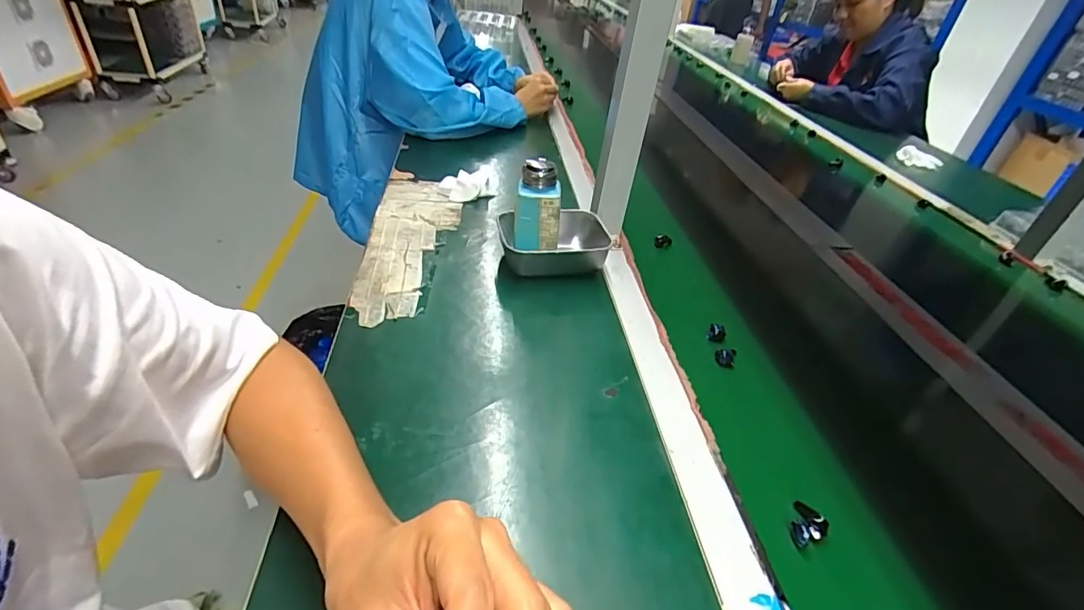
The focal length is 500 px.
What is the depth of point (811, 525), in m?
0.371
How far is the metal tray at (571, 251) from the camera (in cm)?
64.0
